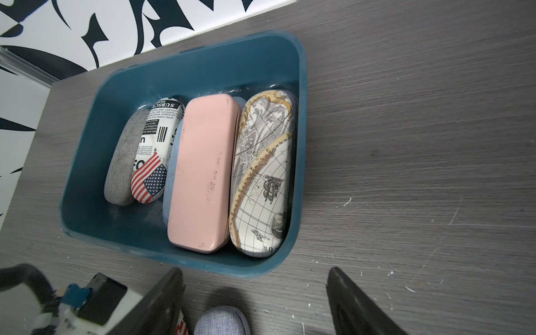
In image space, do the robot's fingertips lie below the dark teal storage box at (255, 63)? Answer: Yes.
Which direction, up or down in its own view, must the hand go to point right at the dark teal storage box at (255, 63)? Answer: Up.
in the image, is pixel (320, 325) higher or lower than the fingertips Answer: Lower.
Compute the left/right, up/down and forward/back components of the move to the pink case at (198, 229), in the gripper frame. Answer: 6.4 cm to the left, 5.2 cm down, 8.6 cm forward.
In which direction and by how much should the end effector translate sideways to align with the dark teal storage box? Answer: 0.6 cm to the left.
